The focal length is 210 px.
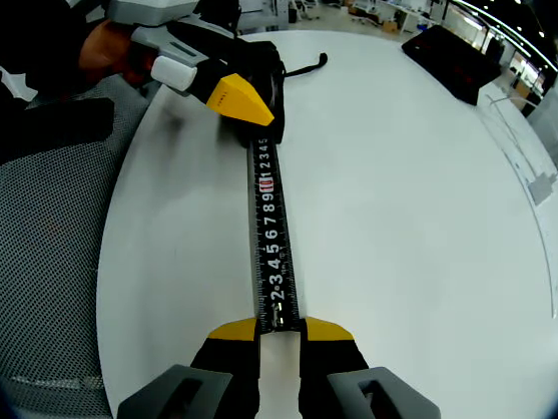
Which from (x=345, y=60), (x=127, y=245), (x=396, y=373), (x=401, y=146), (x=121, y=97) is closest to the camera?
(x=396, y=373)

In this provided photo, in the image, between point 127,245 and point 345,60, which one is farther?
point 345,60

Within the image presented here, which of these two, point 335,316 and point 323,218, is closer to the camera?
point 335,316

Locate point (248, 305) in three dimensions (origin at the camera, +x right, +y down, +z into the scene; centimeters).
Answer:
(-2.1, 6.5, 13.4)

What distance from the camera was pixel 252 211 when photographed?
16.6cm

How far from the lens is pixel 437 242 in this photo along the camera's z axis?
0.479ft

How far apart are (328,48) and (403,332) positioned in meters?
0.446

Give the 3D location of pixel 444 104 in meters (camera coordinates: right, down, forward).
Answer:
(0.273, -0.176, 0.240)

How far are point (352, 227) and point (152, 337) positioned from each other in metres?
0.180

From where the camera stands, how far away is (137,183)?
18.9 centimetres

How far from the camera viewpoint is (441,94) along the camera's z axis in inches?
10.06

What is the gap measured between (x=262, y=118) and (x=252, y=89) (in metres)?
0.026

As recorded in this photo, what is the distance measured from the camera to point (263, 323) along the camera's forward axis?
104mm

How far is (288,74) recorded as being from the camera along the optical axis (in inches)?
9.99

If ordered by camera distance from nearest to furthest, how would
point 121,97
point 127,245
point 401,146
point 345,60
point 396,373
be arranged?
point 396,373
point 127,245
point 401,146
point 121,97
point 345,60

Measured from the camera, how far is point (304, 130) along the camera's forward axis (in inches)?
8.07

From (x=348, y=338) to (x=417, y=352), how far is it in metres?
0.094

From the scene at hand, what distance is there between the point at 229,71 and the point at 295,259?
0.154 m

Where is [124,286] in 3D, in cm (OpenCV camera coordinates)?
(-13.4, 6.6, 14.0)

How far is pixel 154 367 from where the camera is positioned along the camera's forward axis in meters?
0.109

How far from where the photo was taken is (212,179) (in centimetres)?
18.3

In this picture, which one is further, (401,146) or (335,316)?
(401,146)

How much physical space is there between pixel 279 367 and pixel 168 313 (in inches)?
3.51
